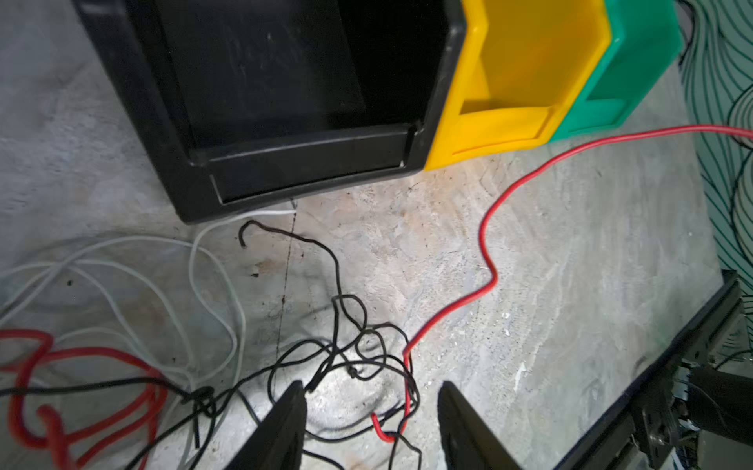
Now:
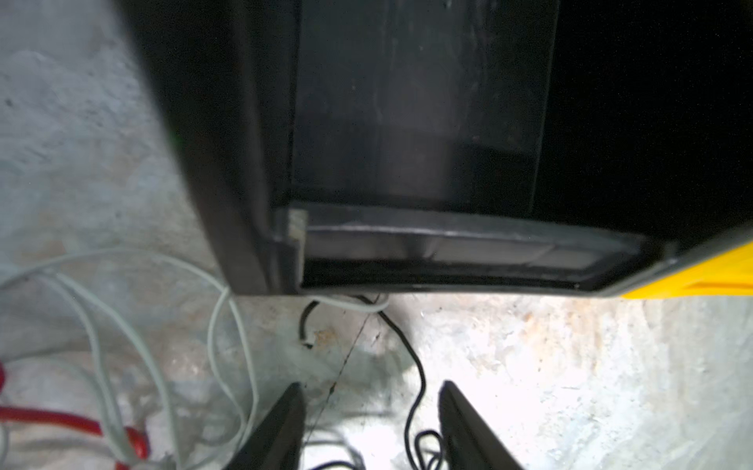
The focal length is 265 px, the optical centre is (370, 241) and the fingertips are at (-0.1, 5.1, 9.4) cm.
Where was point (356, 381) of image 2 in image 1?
[299, 290]
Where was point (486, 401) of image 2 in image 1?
[398, 277]
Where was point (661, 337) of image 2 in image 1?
[502, 200]
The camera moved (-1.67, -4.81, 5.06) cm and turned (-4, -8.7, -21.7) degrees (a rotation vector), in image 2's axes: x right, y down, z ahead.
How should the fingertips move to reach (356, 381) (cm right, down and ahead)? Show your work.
In image 1: (299, 290)
Lens distortion: small
With the camera's turn undone = (299, 290) rotated by (4, 8.7, 21.7) degrees = (331, 249)
Parallax in y = 249 − 381 = -132 px
Pixels from centre = 249 − 241 = 8 px
Depth = (focal length × move down − pixels from centre × move ahead) ÷ parallax = (265 × (-4.81) − 8 × 5.06) ÷ (-132) = (-1274.65 − 40.48) ÷ (-132) = -1315.13 ÷ (-132) = 10.0 cm
Right of the camera ≈ -0.5 cm
Down from the camera ≈ 4.9 cm
From the fingertips = (right, down, depth) − fingertips = (-0.5, 4.9, 10.0) − (-0.1, 5.1, 9.4) = (-0.4, -0.2, 0.6) cm
Between the fingers? maybe
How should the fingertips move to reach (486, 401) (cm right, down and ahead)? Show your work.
In image 1: (398, 277)
Lens distortion: small
With the camera's turn undone = (398, 277) rotated by (4, 8.7, 21.7) degrees = (426, 275)
Parallax in y = 275 − 401 = -126 px
Pixels from centre = 275 − 241 = 34 px
Depth = (focal length × move down − pixels from centre × move ahead) ÷ parallax = (265 × (-4.81) − 34 × 5.06) ÷ (-126) = (-1274.65 − 172.04) ÷ (-126) = -1446.69 ÷ (-126) = 11.5 cm
Right of the camera ≈ 5.0 cm
Down from the camera ≈ 6.5 cm
From the fingertips = (right, down, depth) − fingertips = (5.0, 6.5, 11.5) − (-0.1, 5.1, 9.4) = (5.1, 1.4, 2.1) cm
Between the fingers? no
